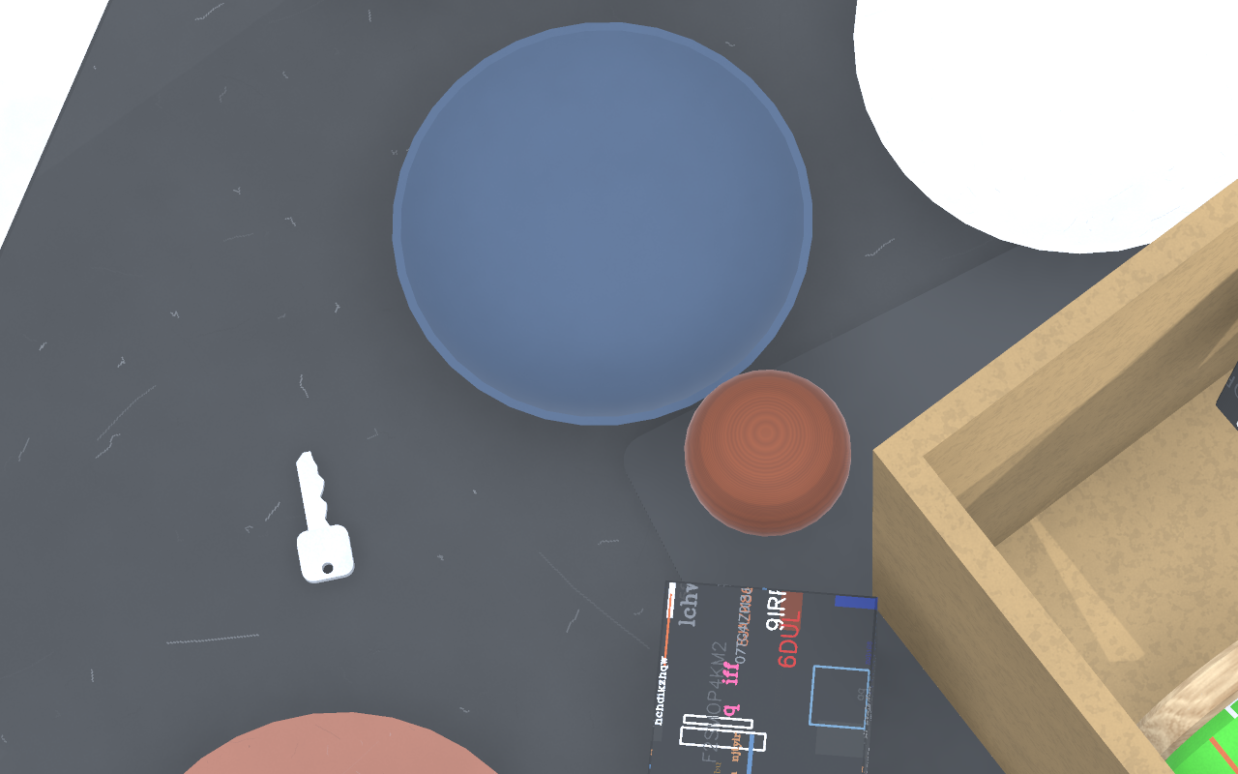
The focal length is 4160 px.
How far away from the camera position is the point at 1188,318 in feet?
4.28

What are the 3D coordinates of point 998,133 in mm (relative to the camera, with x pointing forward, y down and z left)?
(1464, -89, -133)

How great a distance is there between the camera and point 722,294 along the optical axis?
4.769 feet

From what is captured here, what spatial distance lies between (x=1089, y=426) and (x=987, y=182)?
133mm

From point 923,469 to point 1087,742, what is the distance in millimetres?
93

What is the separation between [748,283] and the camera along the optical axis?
1.45 m

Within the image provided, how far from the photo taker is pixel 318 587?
1.44m

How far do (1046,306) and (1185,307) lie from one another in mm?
167

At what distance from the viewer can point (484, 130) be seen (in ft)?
4.81

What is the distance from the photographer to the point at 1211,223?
1.23m

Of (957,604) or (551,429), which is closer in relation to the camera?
(957,604)

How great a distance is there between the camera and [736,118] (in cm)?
145.8

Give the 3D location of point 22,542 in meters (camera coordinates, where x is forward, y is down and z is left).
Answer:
(1.452, 0.054, 0.208)

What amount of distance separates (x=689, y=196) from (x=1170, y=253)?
27.9cm

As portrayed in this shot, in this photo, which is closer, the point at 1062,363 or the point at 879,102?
the point at 1062,363

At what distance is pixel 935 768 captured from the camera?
4.632 ft

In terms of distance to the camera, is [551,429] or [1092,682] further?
[551,429]
